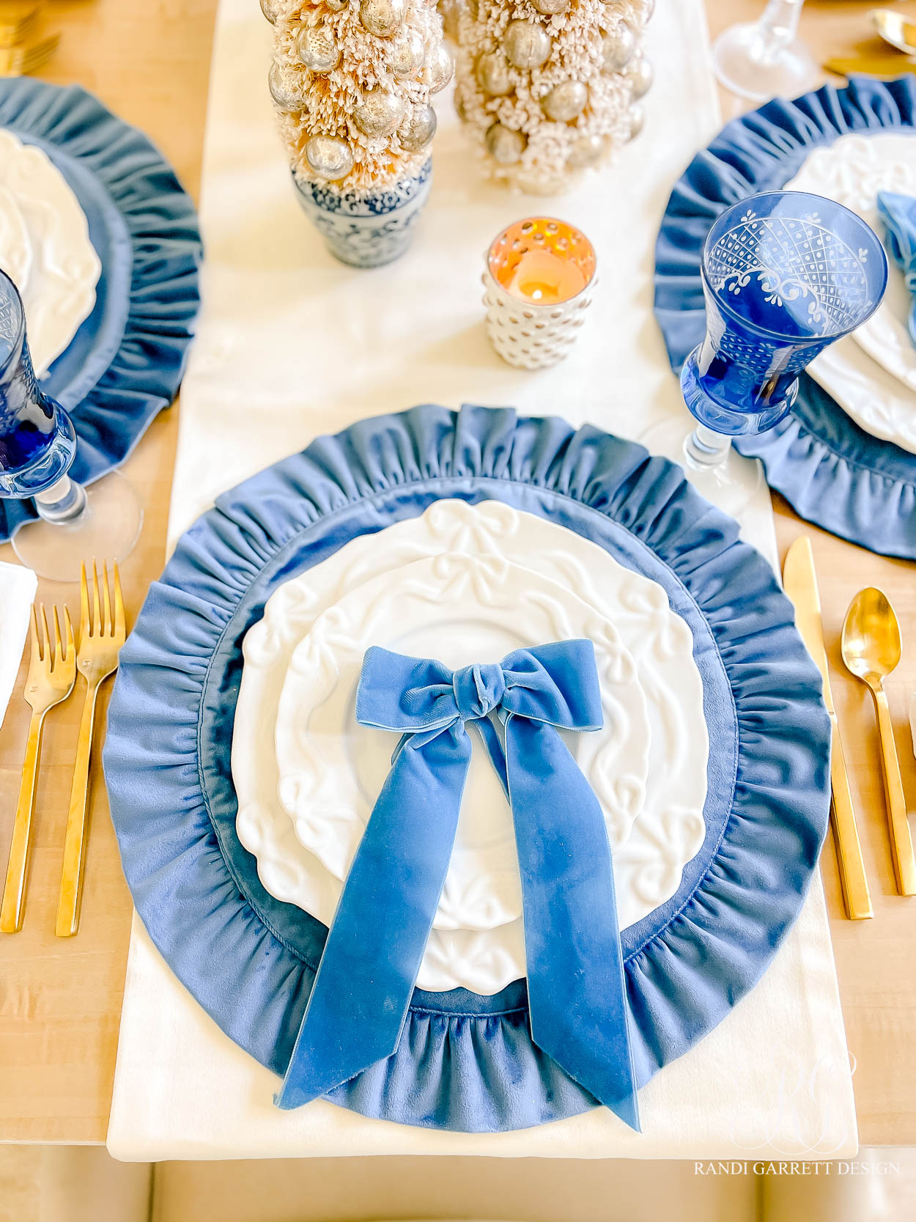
Operator: Guess how far the white embossed dinner plate near x=551, y=558 is from the lens.
Robot: Close to 69.8 centimetres.
Operator: Guess how far the spot at x=621, y=755 is from the lens.
Robot: Close to 64.8 centimetres.
Operator: Guess how far the gold knife near x=838, y=767 is from the lens.
Robot: Close to 69.3 centimetres.
